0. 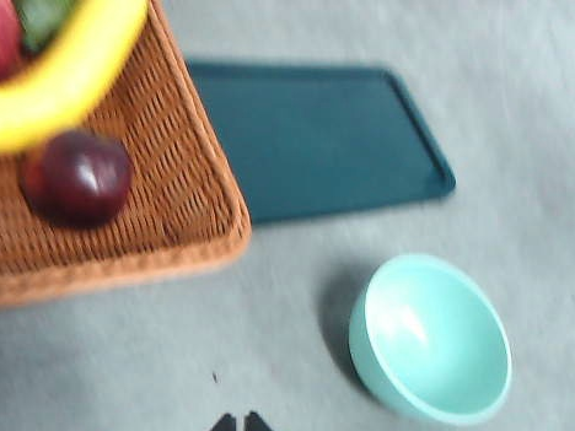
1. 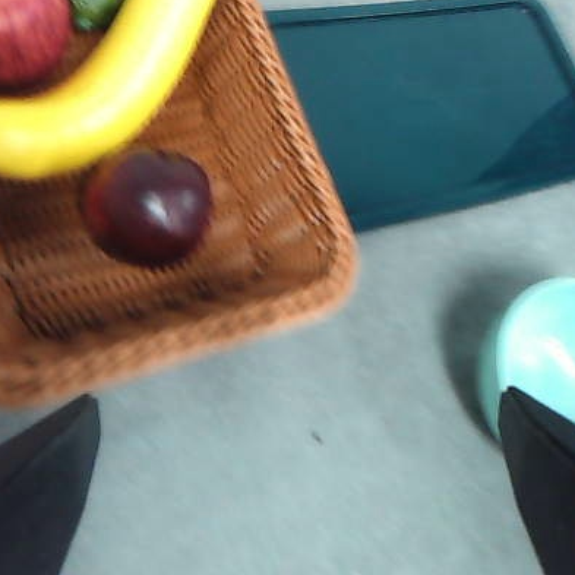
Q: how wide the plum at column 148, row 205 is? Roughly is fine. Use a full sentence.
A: From the image, the width of the plum at column 148, row 205 is estimated at 0.06 metres.
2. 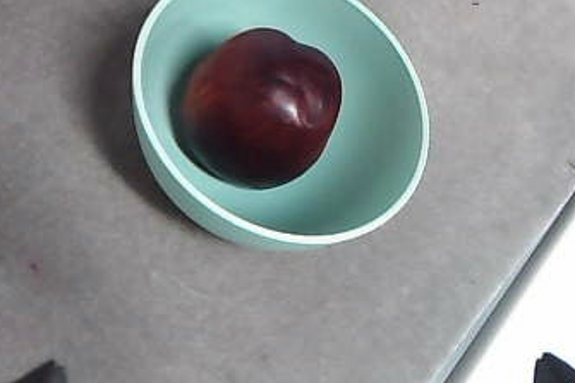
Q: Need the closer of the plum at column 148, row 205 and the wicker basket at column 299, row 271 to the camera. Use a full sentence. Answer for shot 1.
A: Between the wicker basket at column 299, row 271 and the plum at column 148, row 205, the nearer to the camera turns out to be the plum.
